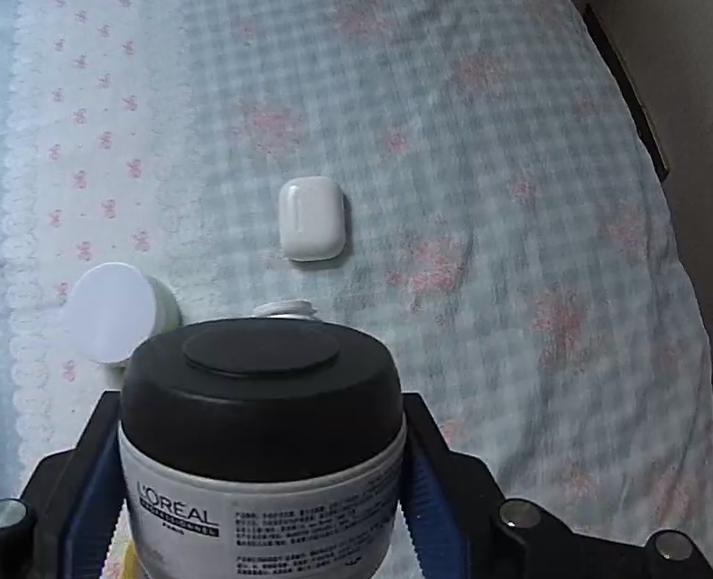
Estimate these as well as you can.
- If I'm looking through this camera, how far away is the surface at (282,261) in inches? Just the number.
= 14.5
- Need depth of the surface at (69,370) from the camera. In inches, please. Just the number.
= 14.1
- What is the distance between the camera and the surface at (16,100) in inches? Just the number.
= 16.0
- Please tell me the depth of the surface at (228,564) as seen from the camera. In inches, please. Just the number.
= 3.1
